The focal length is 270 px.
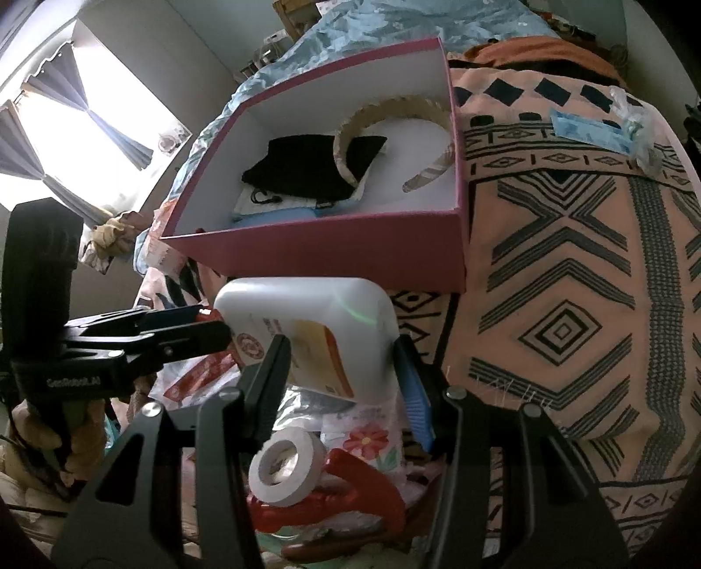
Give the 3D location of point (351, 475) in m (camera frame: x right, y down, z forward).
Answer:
(0.006, 0.098, 0.104)

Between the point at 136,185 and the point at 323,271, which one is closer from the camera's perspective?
the point at 323,271

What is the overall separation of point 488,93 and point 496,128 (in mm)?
92

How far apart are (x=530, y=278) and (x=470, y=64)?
1.894 ft

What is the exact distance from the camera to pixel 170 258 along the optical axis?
364 millimetres

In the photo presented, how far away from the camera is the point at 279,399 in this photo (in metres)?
0.090

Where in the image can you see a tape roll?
(285, 468)

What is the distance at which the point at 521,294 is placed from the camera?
0.168 metres

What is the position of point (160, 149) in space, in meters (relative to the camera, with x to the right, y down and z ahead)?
(-1.674, -1.174, 1.897)

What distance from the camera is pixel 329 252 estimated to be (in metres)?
0.175

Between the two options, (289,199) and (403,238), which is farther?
(289,199)

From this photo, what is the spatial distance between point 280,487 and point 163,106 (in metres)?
2.676

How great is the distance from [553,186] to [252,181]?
348mm

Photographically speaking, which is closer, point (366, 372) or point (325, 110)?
point (366, 372)

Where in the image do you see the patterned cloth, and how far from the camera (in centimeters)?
[570, 307], 14.5 centimeters

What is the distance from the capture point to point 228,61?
1.880 metres

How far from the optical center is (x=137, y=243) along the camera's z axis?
940 millimetres

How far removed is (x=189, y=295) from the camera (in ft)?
1.090

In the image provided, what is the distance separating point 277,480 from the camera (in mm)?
135
